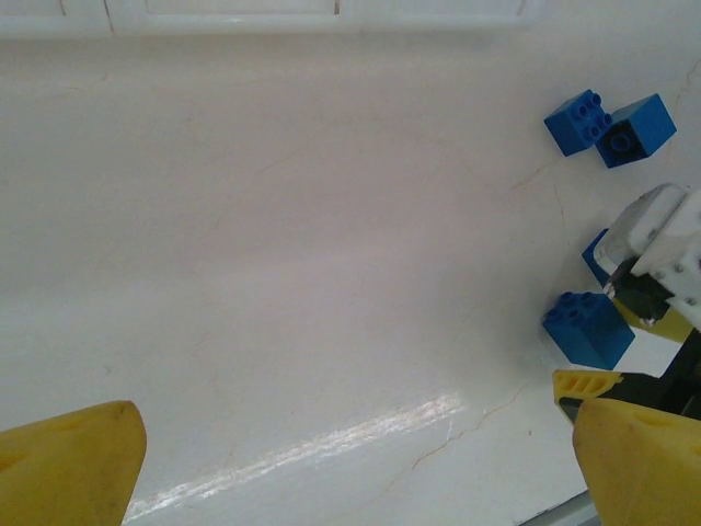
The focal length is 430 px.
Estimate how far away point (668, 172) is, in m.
0.347
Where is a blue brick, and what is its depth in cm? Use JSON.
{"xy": [585, 323], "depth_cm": 26.3}
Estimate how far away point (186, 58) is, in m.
0.224
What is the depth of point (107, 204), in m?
0.207
